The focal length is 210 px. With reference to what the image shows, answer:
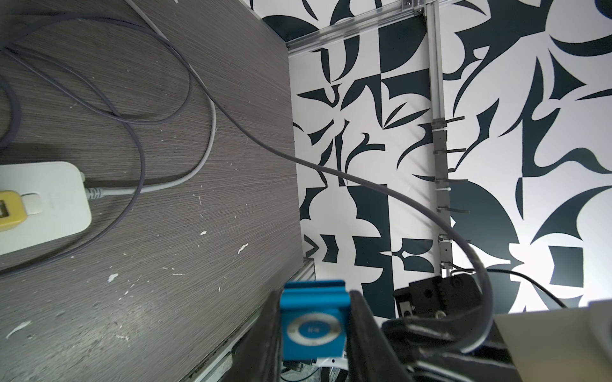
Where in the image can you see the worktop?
[172,231]

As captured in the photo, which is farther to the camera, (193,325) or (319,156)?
(319,156)

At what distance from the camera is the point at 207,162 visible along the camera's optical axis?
16.28 inches

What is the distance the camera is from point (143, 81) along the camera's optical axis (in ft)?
1.041

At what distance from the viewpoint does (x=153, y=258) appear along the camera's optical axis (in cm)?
32.0

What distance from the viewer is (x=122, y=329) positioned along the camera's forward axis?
28.2 centimetres

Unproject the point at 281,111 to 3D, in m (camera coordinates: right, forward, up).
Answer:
(-0.096, 0.686, 0.217)

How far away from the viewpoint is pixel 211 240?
41.5 centimetres

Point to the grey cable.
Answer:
(364, 180)

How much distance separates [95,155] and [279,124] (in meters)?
0.457

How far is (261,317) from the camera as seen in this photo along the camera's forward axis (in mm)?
76

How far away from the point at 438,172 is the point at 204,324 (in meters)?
0.662

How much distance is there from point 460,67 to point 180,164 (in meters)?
0.728

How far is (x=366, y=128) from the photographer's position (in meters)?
0.710

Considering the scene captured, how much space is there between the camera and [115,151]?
28.3 centimetres

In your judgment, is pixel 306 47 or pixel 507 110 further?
pixel 306 47

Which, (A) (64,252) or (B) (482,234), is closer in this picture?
(A) (64,252)

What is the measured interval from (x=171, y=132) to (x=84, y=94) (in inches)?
4.23

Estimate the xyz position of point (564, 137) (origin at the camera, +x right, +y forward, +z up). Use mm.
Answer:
(613, 517, 106)
